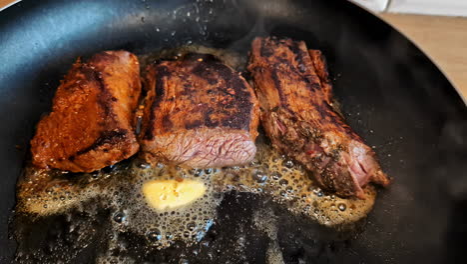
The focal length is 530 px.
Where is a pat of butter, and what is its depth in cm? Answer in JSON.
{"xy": [172, 193], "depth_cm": 31.7}
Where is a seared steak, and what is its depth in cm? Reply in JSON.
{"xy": [310, 116], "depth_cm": 32.0}
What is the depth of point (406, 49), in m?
0.330
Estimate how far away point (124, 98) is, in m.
0.331
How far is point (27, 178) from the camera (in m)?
0.316
